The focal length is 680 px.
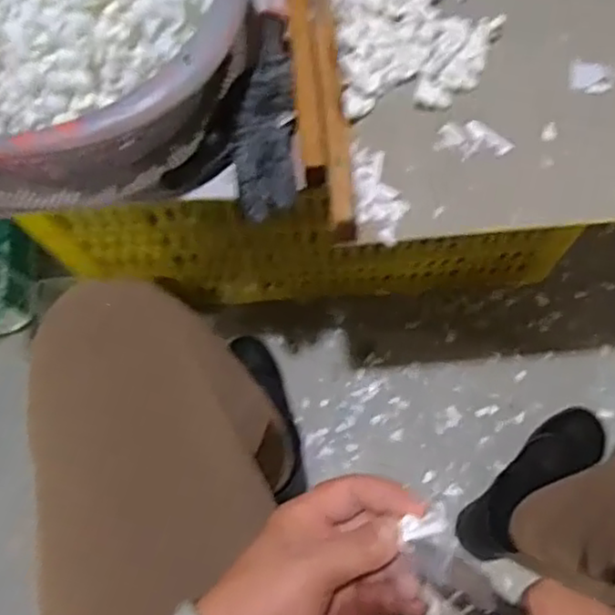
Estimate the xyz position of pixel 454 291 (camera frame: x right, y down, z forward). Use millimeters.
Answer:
(212, -24, 968)

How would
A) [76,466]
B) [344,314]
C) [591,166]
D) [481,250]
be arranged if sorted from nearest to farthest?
1. [76,466]
2. [591,166]
3. [481,250]
4. [344,314]

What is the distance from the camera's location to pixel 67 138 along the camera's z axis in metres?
0.495

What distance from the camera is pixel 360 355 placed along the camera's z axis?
0.954m

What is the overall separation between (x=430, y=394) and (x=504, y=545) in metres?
0.227

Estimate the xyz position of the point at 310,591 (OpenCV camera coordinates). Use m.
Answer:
(0.002, 0.138, 0.332)

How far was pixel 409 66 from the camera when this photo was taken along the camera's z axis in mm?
611

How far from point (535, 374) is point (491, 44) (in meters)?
0.484

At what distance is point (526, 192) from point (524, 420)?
0.439 meters

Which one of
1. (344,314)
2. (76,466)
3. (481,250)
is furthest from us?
(344,314)

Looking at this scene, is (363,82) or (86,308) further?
(363,82)

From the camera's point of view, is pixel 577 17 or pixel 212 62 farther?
pixel 577 17

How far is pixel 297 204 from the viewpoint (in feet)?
2.417

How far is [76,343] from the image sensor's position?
0.471 metres

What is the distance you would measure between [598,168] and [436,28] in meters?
0.192

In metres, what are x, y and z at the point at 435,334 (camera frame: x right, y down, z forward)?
(0.185, 0.038, 0.966)

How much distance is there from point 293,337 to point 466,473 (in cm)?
31.5

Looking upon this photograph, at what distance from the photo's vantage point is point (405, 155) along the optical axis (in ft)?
1.941

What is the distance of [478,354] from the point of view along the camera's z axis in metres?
0.955

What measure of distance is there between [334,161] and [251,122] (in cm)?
8.2

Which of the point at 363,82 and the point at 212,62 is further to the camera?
the point at 363,82

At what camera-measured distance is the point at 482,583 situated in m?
0.342

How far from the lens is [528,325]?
95.6 cm
